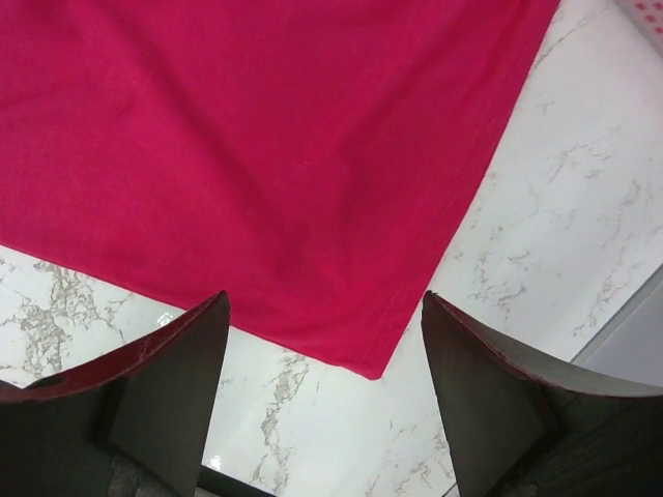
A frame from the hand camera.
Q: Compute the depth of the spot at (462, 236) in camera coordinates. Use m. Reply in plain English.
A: The distance from the camera to the spot at (462, 236) is 0.282 m.
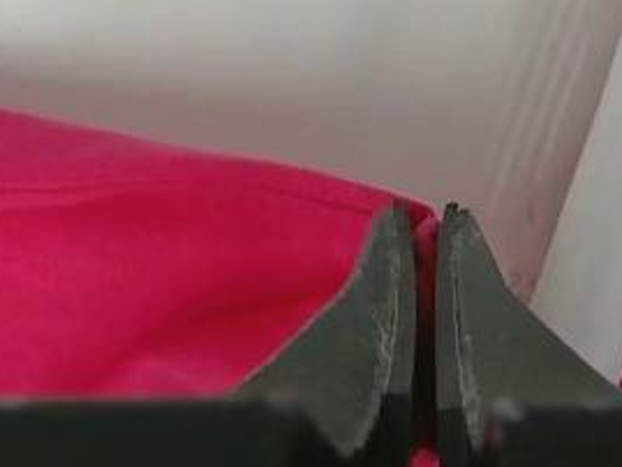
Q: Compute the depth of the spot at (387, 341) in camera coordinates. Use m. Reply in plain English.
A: The distance from the camera to the spot at (387, 341) is 0.094 m.
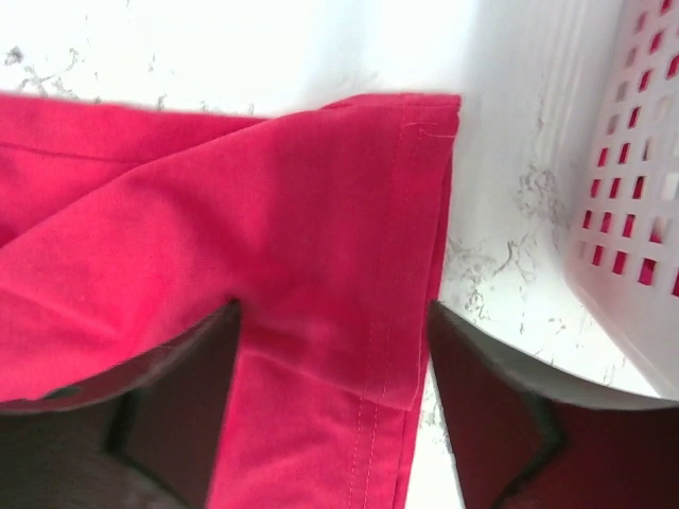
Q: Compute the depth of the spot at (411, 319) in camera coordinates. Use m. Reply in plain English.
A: The distance from the camera to the spot at (411, 319) is 0.158 m.
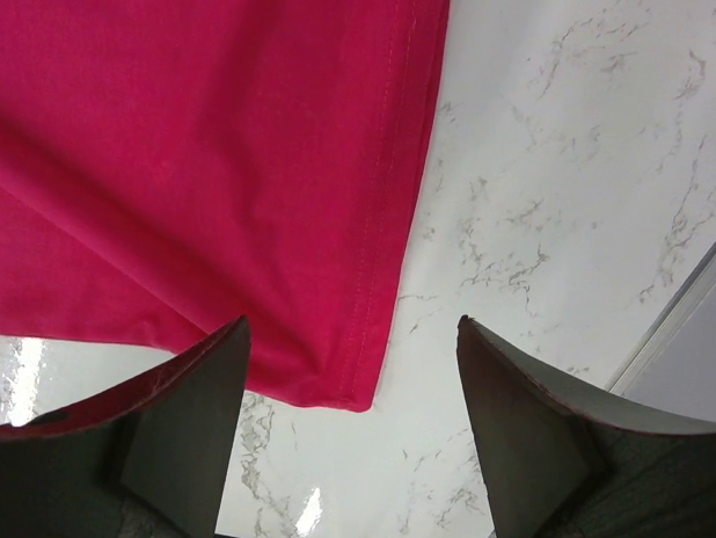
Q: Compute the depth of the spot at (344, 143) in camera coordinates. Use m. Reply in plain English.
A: The distance from the camera to the spot at (344, 143) is 0.202 m.
